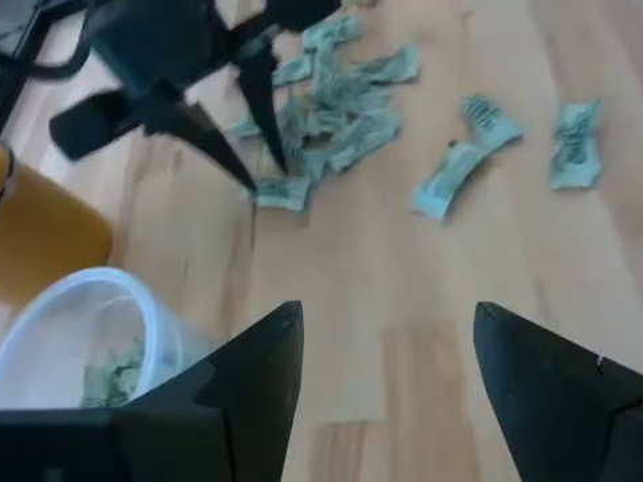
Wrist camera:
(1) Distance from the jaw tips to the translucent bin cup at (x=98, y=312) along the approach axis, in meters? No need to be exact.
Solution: About 0.11 meters along the axis.
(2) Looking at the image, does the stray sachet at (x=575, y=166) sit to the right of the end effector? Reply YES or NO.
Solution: YES
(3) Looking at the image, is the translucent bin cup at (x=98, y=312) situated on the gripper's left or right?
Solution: The translucent bin cup at (x=98, y=312)? left.
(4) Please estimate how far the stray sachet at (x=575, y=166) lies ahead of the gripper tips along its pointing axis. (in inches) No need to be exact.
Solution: I'd say 6 inches.
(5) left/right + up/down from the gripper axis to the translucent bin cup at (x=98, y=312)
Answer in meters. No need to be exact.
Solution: Move 0.15 meters to the left and 0.06 meters down.
